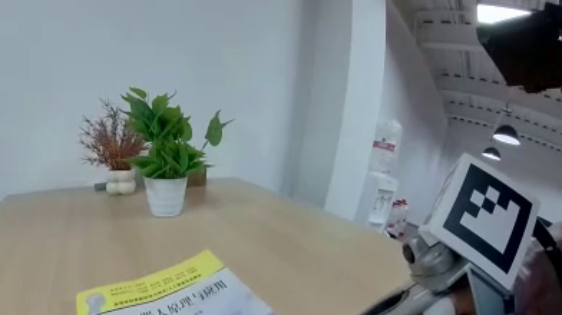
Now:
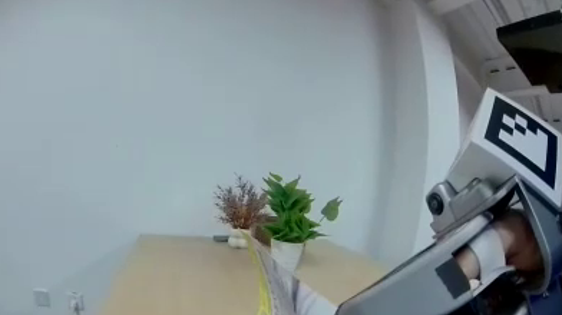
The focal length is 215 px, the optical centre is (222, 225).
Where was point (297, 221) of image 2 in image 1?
[173, 150]
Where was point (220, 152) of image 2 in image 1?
[94, 79]
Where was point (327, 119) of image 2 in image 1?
[233, 40]
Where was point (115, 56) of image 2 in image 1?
out of view
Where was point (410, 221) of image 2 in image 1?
[327, 156]
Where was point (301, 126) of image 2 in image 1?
[200, 46]
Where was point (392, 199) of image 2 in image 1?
[307, 135]
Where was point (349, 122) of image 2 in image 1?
[260, 46]
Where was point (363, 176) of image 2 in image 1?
[275, 109]
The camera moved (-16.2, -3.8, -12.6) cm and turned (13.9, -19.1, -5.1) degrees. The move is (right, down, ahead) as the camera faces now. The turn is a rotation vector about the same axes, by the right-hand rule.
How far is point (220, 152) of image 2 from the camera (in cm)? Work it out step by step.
Same point in image 1: (94, 79)
Lens distortion: too large to triangulate
Estimated depth ≈ 97.4 cm
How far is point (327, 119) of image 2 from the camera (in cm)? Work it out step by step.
Same point in image 1: (233, 40)
Lens distortion: too large to triangulate
Estimated depth ≈ 105.8 cm
